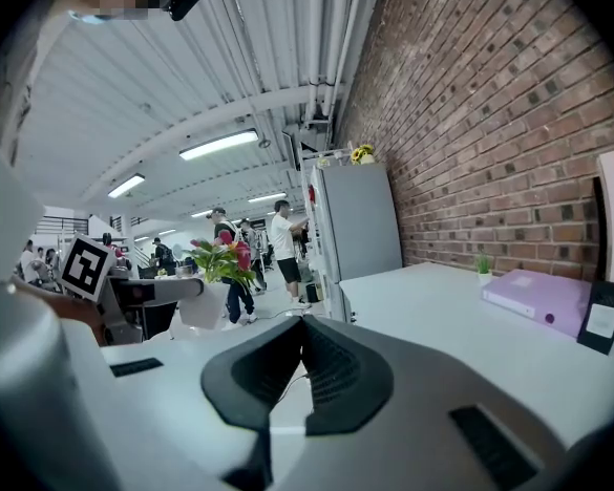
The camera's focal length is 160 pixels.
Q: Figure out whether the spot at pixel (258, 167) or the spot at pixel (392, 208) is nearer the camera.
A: The spot at pixel (392, 208).
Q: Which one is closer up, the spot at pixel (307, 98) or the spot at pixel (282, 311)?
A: The spot at pixel (307, 98).
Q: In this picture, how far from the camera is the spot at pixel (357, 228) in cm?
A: 109 cm.
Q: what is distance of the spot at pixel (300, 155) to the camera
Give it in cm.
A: 161 cm.
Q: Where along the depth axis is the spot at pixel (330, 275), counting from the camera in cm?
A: 125 cm.
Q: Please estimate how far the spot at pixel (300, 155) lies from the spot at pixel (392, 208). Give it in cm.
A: 115 cm.
